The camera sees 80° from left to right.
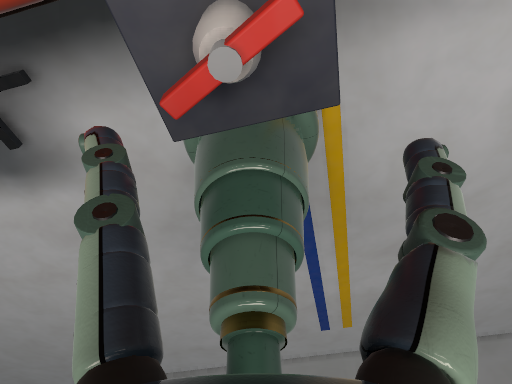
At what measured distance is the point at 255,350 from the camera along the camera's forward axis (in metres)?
0.490

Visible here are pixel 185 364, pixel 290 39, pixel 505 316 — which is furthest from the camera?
pixel 185 364

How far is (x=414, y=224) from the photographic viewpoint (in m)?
0.063

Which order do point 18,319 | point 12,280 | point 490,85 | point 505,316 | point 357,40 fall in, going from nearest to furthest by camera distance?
point 357,40 → point 490,85 → point 12,280 → point 18,319 → point 505,316

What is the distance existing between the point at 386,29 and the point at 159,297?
190.6cm

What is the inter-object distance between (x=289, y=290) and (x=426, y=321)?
54.8 centimetres

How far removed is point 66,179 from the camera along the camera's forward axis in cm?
133.2

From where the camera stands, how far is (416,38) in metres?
0.987

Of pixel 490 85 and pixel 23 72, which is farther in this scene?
pixel 490 85

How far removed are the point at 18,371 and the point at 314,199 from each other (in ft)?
10.576

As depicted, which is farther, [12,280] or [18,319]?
[18,319]

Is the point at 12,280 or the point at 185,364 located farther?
the point at 185,364

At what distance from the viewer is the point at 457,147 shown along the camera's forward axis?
127.4 cm

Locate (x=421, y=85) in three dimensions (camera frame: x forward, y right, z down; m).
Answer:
(1.092, 0.595, -0.383)

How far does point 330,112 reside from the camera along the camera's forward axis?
1.146 metres

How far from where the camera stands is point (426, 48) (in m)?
1.009

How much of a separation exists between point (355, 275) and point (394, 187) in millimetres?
720

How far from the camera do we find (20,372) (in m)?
2.802

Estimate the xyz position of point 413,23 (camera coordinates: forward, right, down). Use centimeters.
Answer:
(95.8, 49.6, -53.1)

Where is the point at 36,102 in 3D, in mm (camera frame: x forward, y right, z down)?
(1096, -792, -323)

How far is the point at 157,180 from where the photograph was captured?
1349mm

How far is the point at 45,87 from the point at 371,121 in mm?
1194

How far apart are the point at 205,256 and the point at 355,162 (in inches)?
34.92
